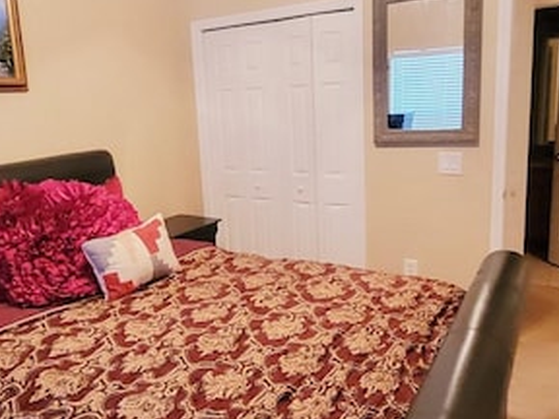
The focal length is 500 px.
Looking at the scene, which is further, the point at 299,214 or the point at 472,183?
the point at 299,214

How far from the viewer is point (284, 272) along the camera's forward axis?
2205 mm

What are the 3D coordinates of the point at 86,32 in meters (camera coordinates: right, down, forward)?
(-1.15, -1.05, 2.86)

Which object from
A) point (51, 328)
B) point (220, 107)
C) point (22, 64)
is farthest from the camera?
point (220, 107)

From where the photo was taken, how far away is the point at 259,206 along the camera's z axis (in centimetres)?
364

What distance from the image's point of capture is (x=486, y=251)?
2.92m

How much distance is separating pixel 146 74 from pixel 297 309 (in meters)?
2.17

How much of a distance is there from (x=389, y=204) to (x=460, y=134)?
0.59 m

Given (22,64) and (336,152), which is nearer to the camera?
(22,64)

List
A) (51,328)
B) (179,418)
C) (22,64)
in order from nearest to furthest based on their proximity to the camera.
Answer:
(179,418) < (51,328) < (22,64)

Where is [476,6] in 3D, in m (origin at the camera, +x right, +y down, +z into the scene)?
(1.03, -1.08, 2.70)

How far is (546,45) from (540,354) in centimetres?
276

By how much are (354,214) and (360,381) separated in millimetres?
1984

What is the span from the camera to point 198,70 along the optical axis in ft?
11.8

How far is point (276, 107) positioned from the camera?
3.39 m

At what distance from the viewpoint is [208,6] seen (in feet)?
11.3

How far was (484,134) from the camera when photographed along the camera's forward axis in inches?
111

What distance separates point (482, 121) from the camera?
280cm

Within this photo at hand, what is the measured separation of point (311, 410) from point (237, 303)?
707 mm

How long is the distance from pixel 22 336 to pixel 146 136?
1.94 metres

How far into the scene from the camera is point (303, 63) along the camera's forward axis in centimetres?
323

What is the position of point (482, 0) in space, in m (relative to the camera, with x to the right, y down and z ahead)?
(1.05, -1.10, 2.69)
